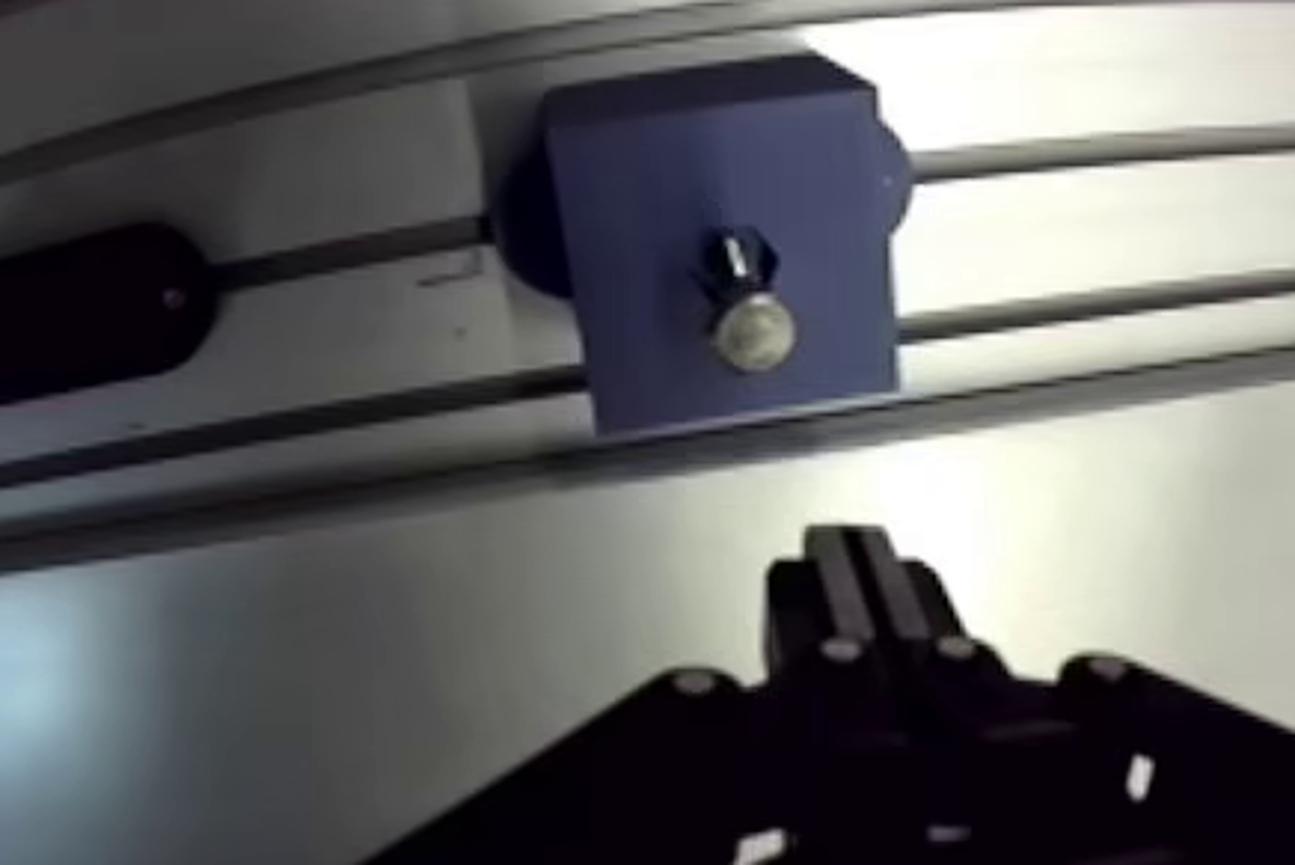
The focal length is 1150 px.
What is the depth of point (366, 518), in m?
0.348
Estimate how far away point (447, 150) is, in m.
0.309
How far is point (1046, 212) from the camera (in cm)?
32.5
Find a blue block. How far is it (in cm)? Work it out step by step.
Location: (696, 153)
Endpoints: (569, 265), (895, 214)
Span in the image = √((895 - 569)² + (265 - 214)²) = 330 px
Physical span ≈ 7.5 cm
Depth = focal length × physical span / span in the image = 1150 × 7.5 / 330 = 26.1 cm
